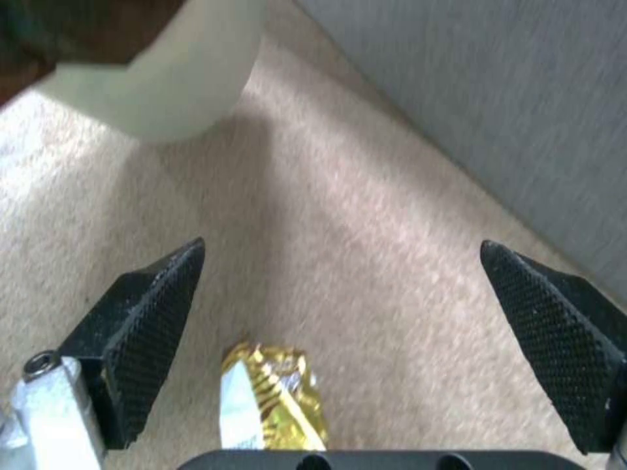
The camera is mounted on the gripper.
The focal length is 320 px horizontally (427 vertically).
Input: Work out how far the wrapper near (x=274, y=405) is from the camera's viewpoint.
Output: ~7.7 in
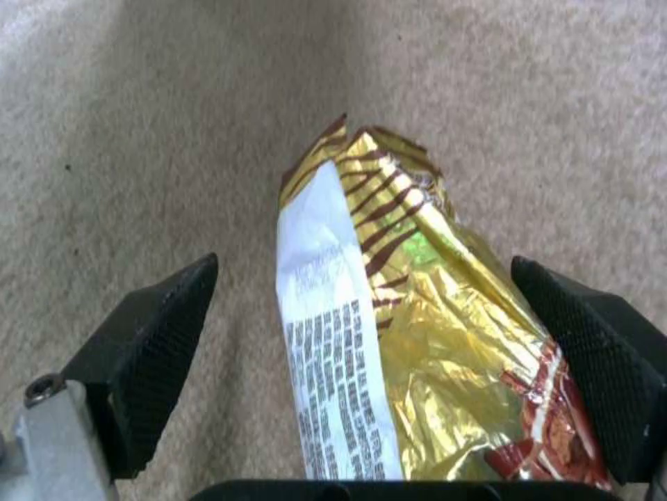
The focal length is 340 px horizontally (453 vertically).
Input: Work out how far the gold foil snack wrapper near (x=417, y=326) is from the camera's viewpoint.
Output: ~3.6 in
